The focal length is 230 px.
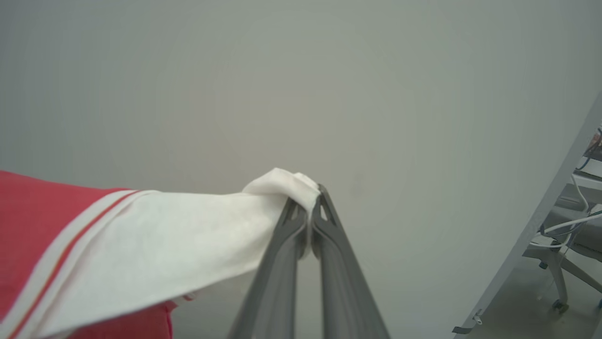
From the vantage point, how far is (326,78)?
1.130 ft

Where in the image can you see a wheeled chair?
[559, 263]

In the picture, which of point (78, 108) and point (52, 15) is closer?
point (52, 15)

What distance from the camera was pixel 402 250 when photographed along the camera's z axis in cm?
44.2

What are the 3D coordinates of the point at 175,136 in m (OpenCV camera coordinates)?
(-0.221, -0.058, 0.406)

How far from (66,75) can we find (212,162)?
0.278 meters

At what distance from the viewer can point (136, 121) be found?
400 mm

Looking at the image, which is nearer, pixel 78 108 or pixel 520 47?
pixel 520 47

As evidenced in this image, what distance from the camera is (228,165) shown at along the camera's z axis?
41.7 centimetres

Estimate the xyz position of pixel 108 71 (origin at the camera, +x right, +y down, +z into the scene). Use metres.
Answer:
(-0.305, -0.155, 0.355)

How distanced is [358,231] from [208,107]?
0.347 metres

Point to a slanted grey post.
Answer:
[536, 235]

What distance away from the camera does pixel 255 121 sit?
377 millimetres

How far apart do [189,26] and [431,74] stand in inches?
14.03

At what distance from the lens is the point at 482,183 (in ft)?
1.213

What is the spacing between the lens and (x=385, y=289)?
0.485m

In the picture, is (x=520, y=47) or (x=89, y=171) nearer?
(x=520, y=47)

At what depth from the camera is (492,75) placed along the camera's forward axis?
1.039ft

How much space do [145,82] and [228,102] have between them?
5.36 inches
